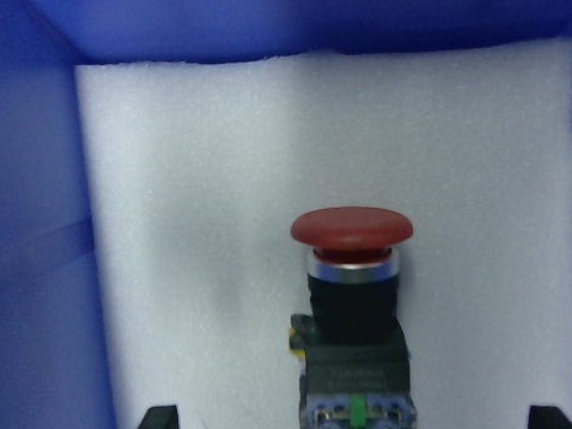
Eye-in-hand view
If I drew a straight line from the red-capped button at (352, 327) to pixel (108, 196), how long would it be (centimeters)? Roughly is fine. Answer: 10 cm
Tell me if the red-capped button at (352, 327) is beyond 30 cm from the camera. Return a boolean. Answer: False
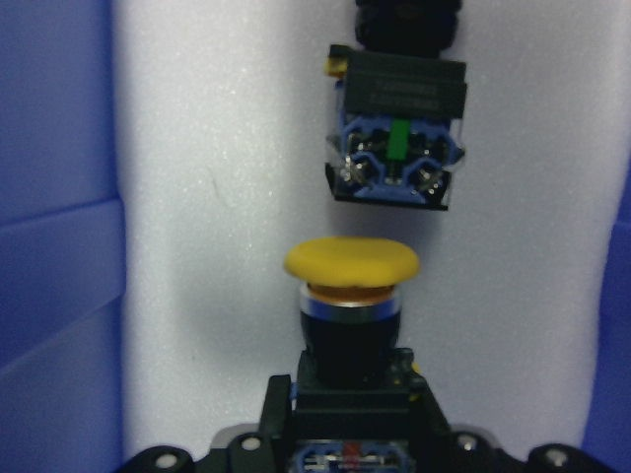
If I drew a straight line from pixel (106, 192) to the yellow button at (352, 261), how long would it be (centimeters)? Roughly is fine. Answer: 8 cm
Tell me if pixel (400, 180) is beyond 20 cm from the camera. Return a boolean. Answer: False
